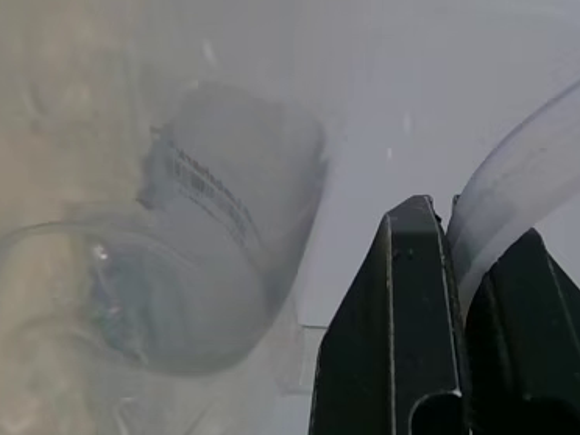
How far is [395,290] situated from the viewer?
0.070 metres

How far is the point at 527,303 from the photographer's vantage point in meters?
0.068

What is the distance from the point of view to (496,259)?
7.2 cm

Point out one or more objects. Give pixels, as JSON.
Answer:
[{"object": "printed label", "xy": [215, 197]}]

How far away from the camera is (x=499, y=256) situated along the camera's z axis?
72mm

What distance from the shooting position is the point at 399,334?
66 mm

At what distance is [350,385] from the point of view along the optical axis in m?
0.064

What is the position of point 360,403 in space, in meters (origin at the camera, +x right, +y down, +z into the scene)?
(0.007, 0.018, 0.062)

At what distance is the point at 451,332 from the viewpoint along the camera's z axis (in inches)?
2.56

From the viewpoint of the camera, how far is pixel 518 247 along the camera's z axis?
7.3 centimetres

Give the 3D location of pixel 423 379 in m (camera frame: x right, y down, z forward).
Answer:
(0.013, 0.016, 0.061)
